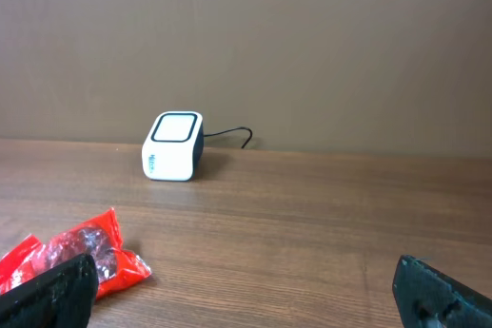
gripper pushed 60 centimeters where it points... still short of the scanner @ (173, 145)? No.
How far must I translate sideways so my jaws align with the scanner @ (173, 145)? 12.2 centimeters left.
